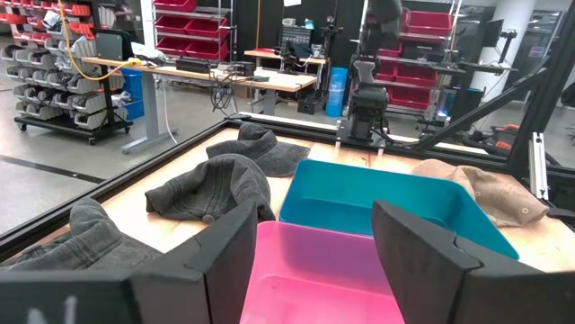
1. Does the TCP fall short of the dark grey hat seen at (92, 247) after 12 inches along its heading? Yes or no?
no
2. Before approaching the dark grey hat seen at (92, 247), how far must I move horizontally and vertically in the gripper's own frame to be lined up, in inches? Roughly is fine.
left 8; down 5
